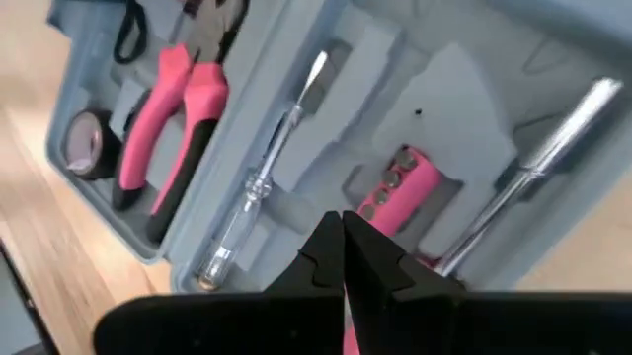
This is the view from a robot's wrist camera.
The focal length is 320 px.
What move in the plane normal to the approach direction makes the tool tip face the pink bit holder at pixel (400,187) head-on? (Unit: inches) Reply in plain English. -> Just 1.0 inches to the right and 0.2 inches up.
0.74 inches forward along the gripper axis — would that still leave it short of the pink bit holder at pixel (400,187)? True or false? -> True
